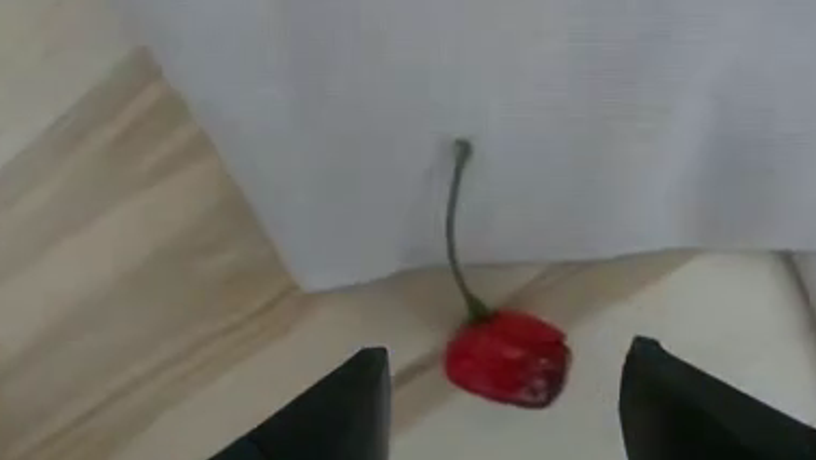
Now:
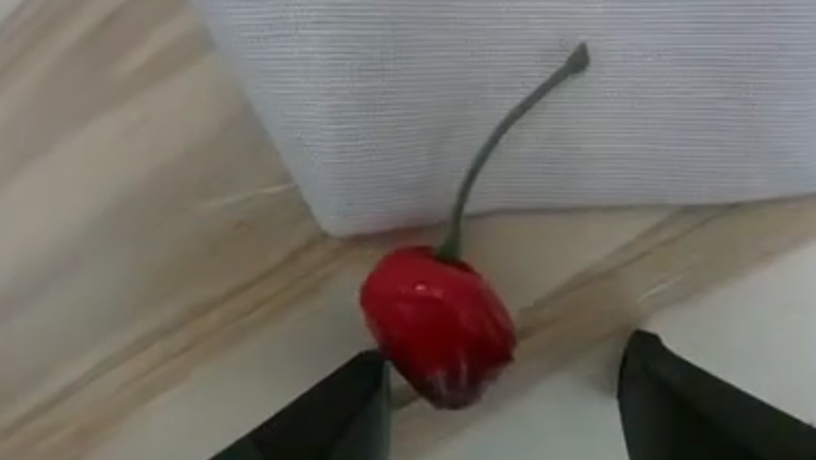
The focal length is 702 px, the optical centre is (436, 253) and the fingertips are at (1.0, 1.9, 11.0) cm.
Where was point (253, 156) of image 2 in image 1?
[241, 228]
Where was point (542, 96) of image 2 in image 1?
[459, 179]
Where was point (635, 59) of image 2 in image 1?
[523, 148]
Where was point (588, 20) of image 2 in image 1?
[487, 117]
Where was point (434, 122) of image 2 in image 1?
[379, 200]
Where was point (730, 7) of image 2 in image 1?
[588, 118]
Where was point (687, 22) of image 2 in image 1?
[558, 121]
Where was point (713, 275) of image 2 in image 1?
[584, 310]
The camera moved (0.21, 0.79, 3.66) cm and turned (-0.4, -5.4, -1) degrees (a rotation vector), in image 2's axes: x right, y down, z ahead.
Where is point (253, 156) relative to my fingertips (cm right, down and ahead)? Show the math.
In image 1: (241, 228)
Lens distortion: small
With the camera's turn undone = (241, 228) rotated by (0.4, 5.4, 1) degrees = (311, 221)
Shift in y = 221 − 156 = 65 px
Pixels from centre = 221 − 253 = -32 px
Depth = (focal length × move down − pixels from centre × move ahead) ÷ shift = (702 × 0.79 − (-32) × 3.66) ÷ 65 = (554.58 − (-117.12)) ÷ 65 = 671.7 ÷ 65 = 10.3 cm
Right of the camera = (x − centre x) × depth ÷ focal length = (253 − 436) × 10.3 ÷ 702 = -2.7 cm
Down from the camera = (y − centre y) × depth ÷ focal length = (156 − 253) × 10.3 ÷ 702 = -1.4 cm
From the fingertips = (right, down, depth) − fingertips = (-2.7, -1.4, 10.3) − (1.0, 1.9, 11.0) = (-3.7, -3.3, -0.7) cm
Between the fingers? no
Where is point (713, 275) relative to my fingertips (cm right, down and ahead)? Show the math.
In image 1: (584, 310)
Lens distortion: small
With the camera's turn undone = (584, 310) rotated by (0.4, 5.4, 1) degrees = (654, 310)
Shift in x = 654 − 713 = -59 px
Pixels from centre = 654 − 436 = 218 px
Depth = (focal length × move right − pixels from centre × move ahead) ÷ shift = (702 × 0.21 − 218 × 3.66) ÷ (-59) = (147.42 − 797.88) ÷ (-59) = -650.46 ÷ (-59) = 11.0 cm
Right of the camera = (x − centre x) × depth ÷ focal length = (713 − 436) × 11.0 ÷ 702 = 4.3 cm
Down from the camera = (y − centre y) × depth ÷ focal length = (275 − 253) × 11.0 ÷ 702 = 0.3 cm
From the fingertips = (right, down, depth) − fingertips = (4.3, 0.3, 11.0) − (1.0, 1.9, 11.0) = (3.3, -1.6, 0.0) cm
Between the fingers? maybe
